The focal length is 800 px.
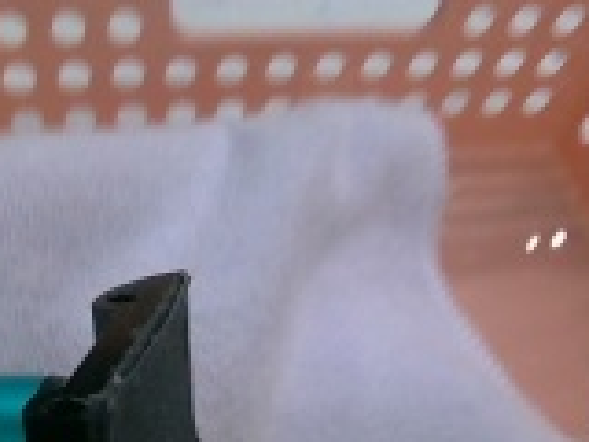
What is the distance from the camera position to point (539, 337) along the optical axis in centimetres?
23.7

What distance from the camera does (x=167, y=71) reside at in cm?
23.9

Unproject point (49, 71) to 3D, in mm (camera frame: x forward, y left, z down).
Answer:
(231, 69, -41)

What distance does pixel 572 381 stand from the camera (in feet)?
0.750

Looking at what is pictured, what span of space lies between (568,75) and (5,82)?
6.90 inches

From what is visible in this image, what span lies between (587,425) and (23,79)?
0.614 ft

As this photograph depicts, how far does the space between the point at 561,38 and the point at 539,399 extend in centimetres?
11.4

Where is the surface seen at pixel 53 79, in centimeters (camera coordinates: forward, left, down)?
(23.2, 6.8, -4.0)

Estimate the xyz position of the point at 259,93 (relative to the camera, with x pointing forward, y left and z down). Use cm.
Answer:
(24.9, 1.1, -3.8)

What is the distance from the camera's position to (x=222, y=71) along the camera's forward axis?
0.797ft

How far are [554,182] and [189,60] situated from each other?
13.2cm

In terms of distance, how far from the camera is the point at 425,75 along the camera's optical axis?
0.257 metres

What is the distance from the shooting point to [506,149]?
28.3cm

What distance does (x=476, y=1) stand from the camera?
241mm

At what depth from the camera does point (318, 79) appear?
9.85 inches

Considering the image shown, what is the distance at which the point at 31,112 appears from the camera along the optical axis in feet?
0.782
